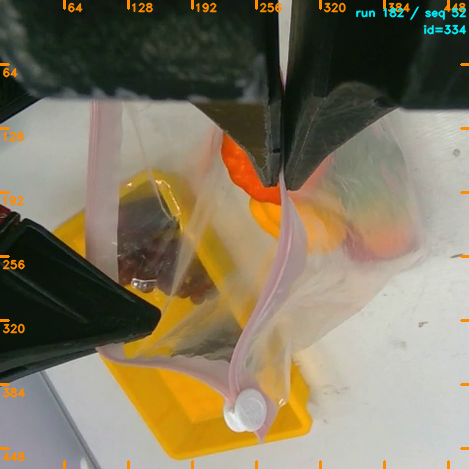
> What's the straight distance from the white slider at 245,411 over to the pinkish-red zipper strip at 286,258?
Roughly 6.3cm
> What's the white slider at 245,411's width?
Roughly 1.6cm
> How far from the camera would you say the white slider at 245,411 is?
Roughly 16.1cm
